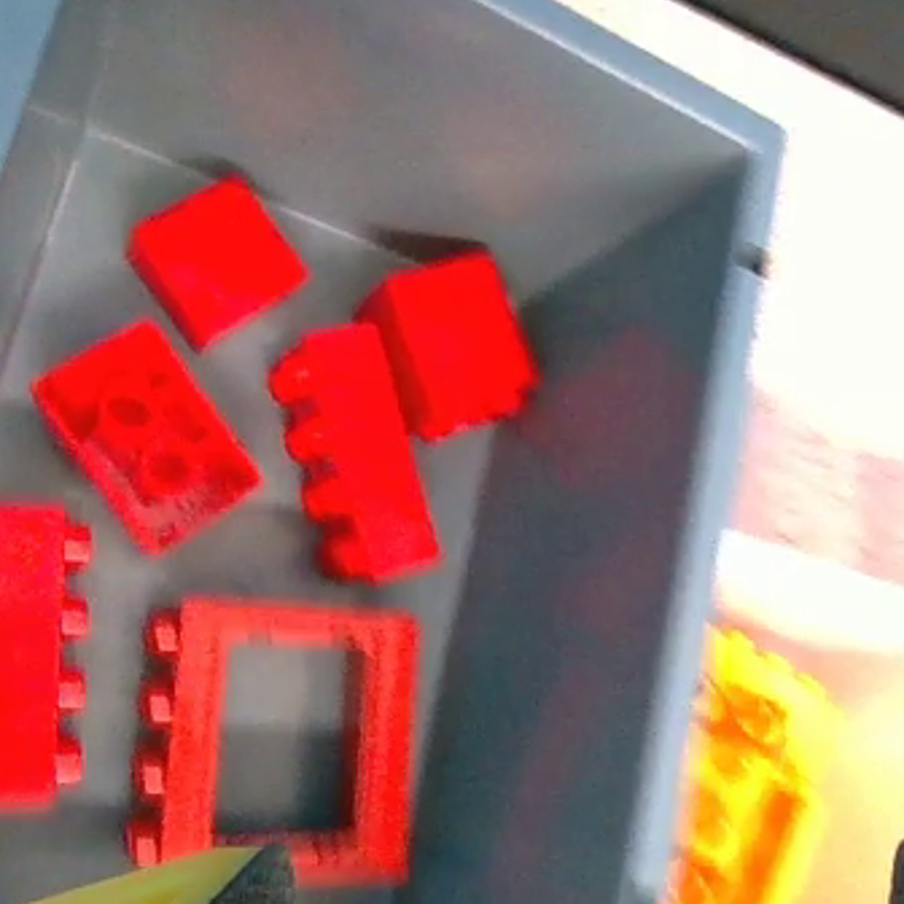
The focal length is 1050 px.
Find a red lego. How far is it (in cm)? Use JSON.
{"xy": [125, 402], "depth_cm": 24.6}
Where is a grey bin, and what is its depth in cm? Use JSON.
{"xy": [184, 30], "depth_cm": 22.4}
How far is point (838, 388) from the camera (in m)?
0.392
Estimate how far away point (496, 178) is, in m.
0.258
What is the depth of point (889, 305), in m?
0.410
